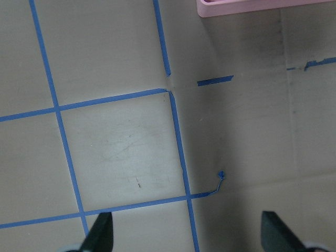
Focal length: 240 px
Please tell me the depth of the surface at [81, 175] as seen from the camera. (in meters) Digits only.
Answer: 0.531
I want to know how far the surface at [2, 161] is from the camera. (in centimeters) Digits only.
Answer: 52.6
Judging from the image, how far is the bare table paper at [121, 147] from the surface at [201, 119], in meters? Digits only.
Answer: 0.181
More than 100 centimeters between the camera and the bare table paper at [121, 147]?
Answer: No
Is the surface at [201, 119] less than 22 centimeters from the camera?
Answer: No
